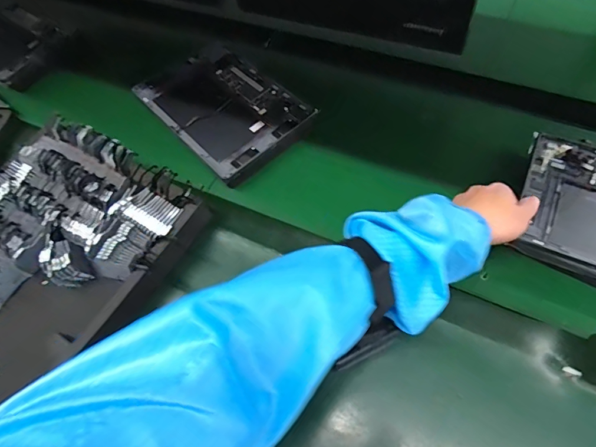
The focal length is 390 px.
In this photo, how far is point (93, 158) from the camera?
531 millimetres

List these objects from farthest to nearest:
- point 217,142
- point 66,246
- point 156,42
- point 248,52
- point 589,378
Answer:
point 156,42, point 248,52, point 217,142, point 66,246, point 589,378

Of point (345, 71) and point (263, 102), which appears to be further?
point (345, 71)

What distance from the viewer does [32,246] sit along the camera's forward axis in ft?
1.59

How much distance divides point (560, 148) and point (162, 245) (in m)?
0.50

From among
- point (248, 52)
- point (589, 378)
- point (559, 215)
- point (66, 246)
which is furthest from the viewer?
point (248, 52)

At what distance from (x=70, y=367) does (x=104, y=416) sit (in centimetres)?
3.9

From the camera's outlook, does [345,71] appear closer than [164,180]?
No

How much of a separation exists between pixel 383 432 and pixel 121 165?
43.5 cm

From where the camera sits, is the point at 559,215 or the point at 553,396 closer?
the point at 553,396

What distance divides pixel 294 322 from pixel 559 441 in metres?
0.28

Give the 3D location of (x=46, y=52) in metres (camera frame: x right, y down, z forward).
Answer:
(-0.457, -0.313, 0.747)

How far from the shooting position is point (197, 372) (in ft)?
0.73

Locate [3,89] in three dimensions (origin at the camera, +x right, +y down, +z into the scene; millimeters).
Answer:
(-493, -225, 694)

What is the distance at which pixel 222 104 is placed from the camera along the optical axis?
1.943 ft

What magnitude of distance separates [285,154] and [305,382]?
36.4cm

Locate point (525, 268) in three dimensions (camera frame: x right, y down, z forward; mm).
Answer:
(255, 50, 423)

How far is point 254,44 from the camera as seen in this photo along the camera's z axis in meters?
0.68

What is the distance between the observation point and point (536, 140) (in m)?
0.48

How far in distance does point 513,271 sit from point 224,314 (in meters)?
0.34

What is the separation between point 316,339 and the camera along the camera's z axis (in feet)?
0.88

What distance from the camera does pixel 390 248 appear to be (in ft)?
1.04

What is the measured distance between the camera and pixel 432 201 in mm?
340
